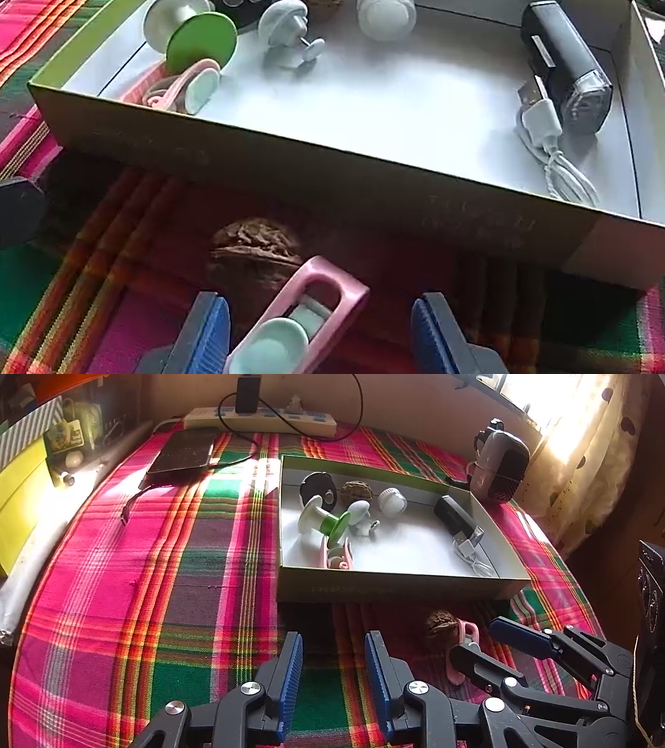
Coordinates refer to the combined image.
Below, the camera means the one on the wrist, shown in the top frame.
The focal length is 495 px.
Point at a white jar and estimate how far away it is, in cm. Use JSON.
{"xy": [385, 7], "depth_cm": 21.4}
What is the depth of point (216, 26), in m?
0.199
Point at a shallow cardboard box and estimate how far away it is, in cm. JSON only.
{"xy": [625, 246], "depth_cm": 12.9}
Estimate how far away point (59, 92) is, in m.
0.162
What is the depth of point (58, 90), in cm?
16.2
